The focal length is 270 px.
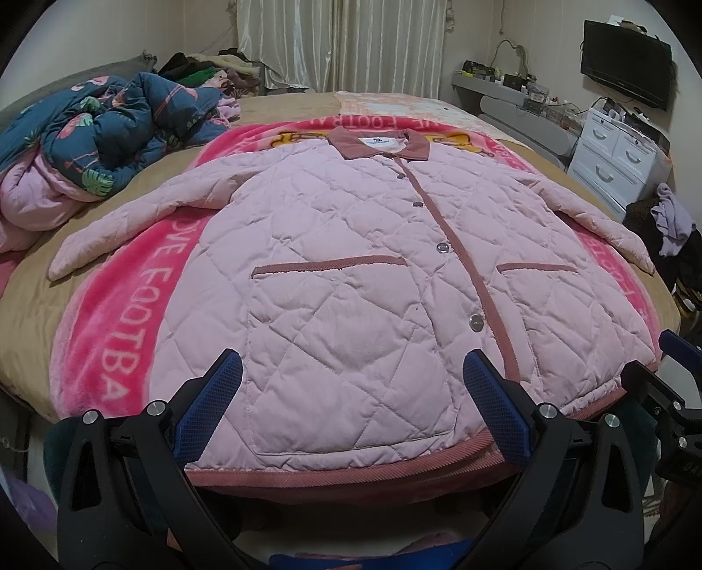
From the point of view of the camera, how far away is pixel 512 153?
25.57 inches

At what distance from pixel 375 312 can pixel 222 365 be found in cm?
10.8

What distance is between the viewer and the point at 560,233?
26.9 centimetres

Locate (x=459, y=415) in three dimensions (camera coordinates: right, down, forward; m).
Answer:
(0.064, 0.080, 0.136)

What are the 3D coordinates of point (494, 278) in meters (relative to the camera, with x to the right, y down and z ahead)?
(0.123, -0.001, 0.207)

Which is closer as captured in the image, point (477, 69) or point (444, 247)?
point (444, 247)

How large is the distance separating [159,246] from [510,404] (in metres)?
0.410

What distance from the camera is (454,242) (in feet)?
0.794

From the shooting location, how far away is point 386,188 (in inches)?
12.81

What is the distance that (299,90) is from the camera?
212.3 cm

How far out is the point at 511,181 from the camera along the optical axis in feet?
1.273

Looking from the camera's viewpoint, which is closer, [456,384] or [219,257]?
[456,384]

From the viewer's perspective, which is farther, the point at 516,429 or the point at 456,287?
the point at 456,287

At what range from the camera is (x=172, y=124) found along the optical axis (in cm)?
64.8

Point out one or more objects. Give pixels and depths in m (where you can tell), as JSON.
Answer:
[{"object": "bright pink blanket", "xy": [145, 307], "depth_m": 0.228}, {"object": "bed", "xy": [40, 307]}, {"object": "pink quilted jacket", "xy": [351, 263], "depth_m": 0.211}, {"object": "crumpled teal quilt", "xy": [110, 132]}]

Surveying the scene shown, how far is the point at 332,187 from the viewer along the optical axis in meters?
0.321

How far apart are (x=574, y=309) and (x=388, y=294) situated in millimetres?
172

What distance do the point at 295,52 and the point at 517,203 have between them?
281.3cm
